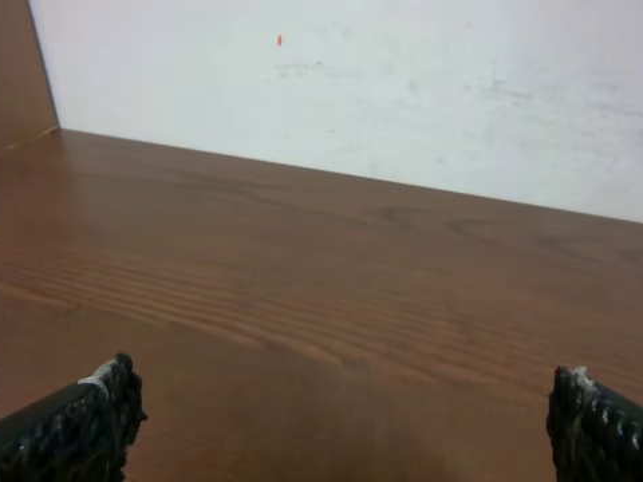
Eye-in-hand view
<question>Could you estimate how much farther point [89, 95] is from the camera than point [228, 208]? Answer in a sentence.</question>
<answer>In this image, point [89, 95] is behind point [228, 208] by roughly 13.9 cm.</answer>
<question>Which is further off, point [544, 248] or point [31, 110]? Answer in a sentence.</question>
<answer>Ranking point [544, 248] and point [31, 110] by depth, the farther comes out as point [31, 110].</answer>
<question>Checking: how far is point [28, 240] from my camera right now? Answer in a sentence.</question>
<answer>Point [28, 240] sits 43.2 cm from the camera.</answer>
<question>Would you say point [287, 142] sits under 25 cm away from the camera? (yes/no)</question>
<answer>No</answer>
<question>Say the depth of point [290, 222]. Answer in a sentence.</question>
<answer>Point [290, 222] has a depth from the camera of 49.6 cm.</answer>
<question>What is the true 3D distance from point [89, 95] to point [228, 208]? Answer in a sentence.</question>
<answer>From point [89, 95] to point [228, 208] it is 32.1 cm.</answer>
